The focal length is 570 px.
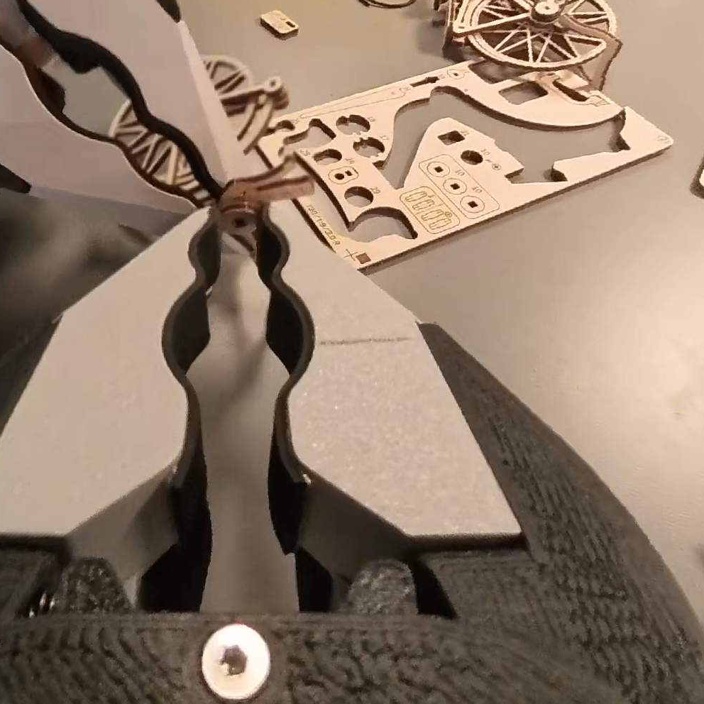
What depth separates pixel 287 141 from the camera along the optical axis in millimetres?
242

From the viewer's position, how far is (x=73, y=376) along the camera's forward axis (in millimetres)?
80

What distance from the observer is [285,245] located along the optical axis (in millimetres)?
114

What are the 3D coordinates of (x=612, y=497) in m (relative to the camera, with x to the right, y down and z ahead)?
(0.030, 0.016, 0.080)

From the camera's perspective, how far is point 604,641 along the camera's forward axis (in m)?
0.066

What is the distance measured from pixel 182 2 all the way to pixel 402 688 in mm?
343

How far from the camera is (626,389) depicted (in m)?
0.208

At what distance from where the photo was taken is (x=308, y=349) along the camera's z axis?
9.2 centimetres

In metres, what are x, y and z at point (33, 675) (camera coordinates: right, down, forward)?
(-0.028, 0.027, 0.050)

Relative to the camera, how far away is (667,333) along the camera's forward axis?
221 millimetres

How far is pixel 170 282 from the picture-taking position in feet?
0.328
